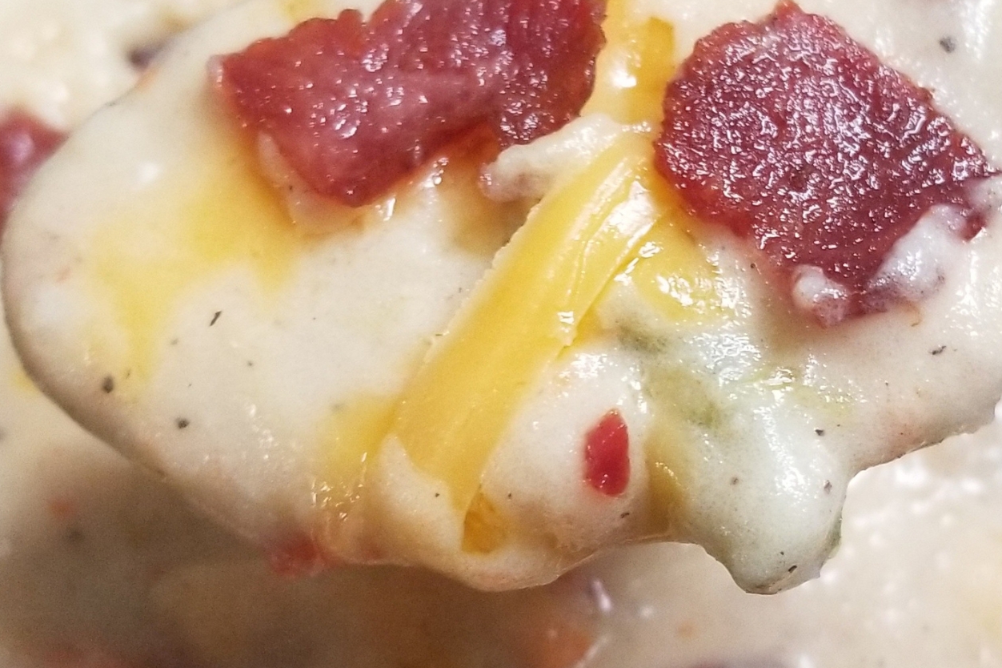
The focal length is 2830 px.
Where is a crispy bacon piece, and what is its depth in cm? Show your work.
Position in the image: (423, 70)
Edge pixels: (250, 131), (604, 4)
Size in pixels = √((604 − 250)² + (131 − 4)²) = 376 px
True size ≈ 1.9 cm
Distance from the camera = focal length × true size / size in pixels = 2830 × 1.9 / 376 = 14.3 cm
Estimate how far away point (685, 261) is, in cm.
14.0
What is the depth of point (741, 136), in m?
0.14
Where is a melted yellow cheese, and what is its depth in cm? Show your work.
Position in the image: (527, 314)
Edge pixels: (420, 471), (647, 141)
Size in pixels = √((647 − 420)² + (471 − 141)²) = 401 px
True size ≈ 2.0 cm
Distance from the camera = focal length × true size / size in pixels = 2830 × 2.0 / 401 = 14.1 cm
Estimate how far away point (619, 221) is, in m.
0.14
